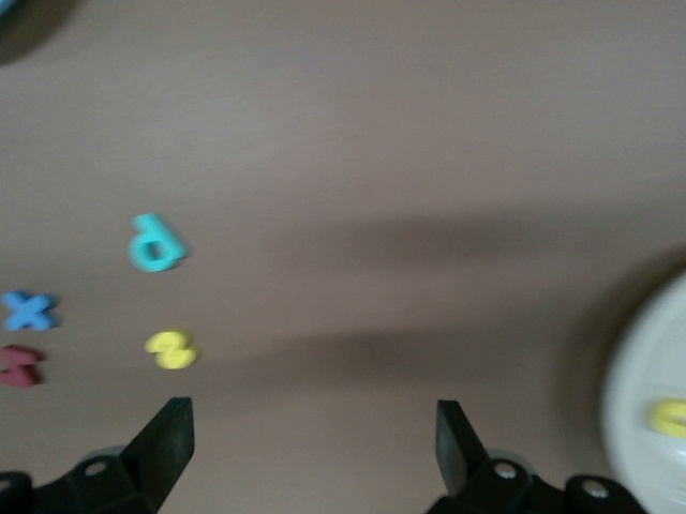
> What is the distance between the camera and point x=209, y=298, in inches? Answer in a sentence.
Point x=209, y=298 sits 10.0 in from the camera.
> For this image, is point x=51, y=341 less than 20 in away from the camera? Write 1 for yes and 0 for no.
1
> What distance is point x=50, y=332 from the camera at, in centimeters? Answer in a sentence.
Looking through the camera, point x=50, y=332 is about 25.7 cm away.
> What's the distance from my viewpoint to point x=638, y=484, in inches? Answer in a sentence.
From the viewpoint of this photo, point x=638, y=484 is 10.2 in away.
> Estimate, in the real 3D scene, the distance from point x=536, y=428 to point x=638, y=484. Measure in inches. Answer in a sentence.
In the real scene, point x=536, y=428 and point x=638, y=484 are separated by 2.7 in, point to point.
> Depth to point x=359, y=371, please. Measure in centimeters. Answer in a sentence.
The distance from the camera to point x=359, y=371 is 26.2 cm.
